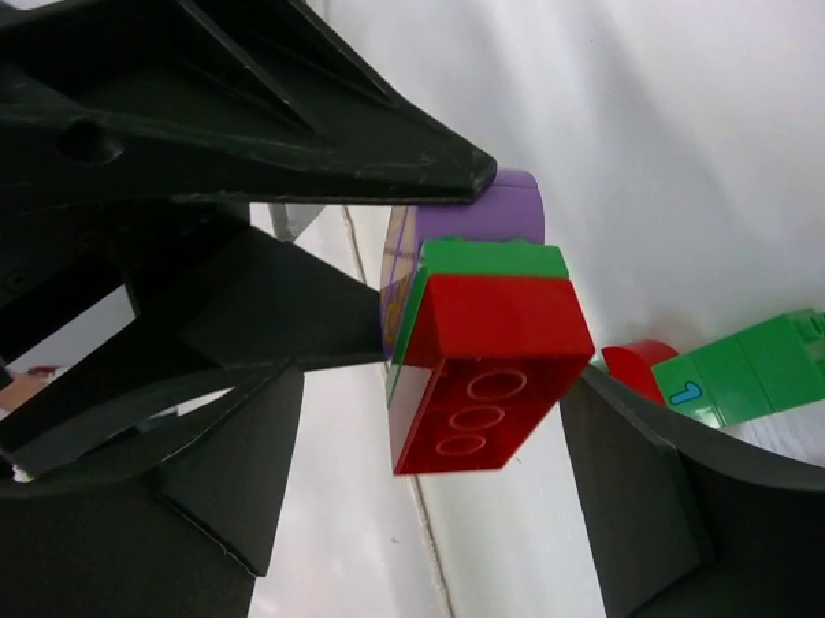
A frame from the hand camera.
If this photo were mirrored horizontally, which would appear on the right, the red block at (500, 347) or the green lego at (739, 398)?
(a) the red block (b) the green lego
Answer:
a
Two claims: the green lego at (739, 398) is to the left of the red block at (500, 347), or the green lego at (739, 398) is to the right of the red block at (500, 347), from the camera's view. Which direction appears in the true claim: left or right?
(a) right (b) left
Answer:
a
In 'the red block at (500, 347) is ___ the camera than the green lego at (739, 398)', which phrase, farther from or closer to, would make the sentence wrong?
(a) farther from (b) closer to
Answer:
a
Which side of the green brick at (798, 364) is its near side to the gripper, left or right, as the camera sees it?
(a) right (b) left
Answer:
b
